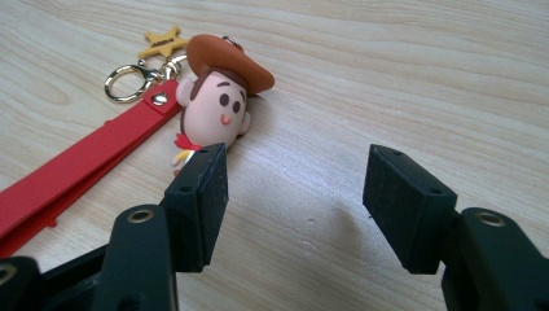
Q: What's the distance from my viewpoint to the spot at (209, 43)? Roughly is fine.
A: I'd say 11 cm.
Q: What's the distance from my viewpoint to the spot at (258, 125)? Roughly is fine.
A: I'd say 14 cm.
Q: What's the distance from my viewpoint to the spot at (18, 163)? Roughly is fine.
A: I'd say 13 cm.
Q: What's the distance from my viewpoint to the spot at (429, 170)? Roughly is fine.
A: I'd say 12 cm.
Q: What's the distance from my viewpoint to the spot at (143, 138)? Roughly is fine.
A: I'd say 13 cm.
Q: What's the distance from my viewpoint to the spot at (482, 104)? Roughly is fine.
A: I'd say 14 cm.
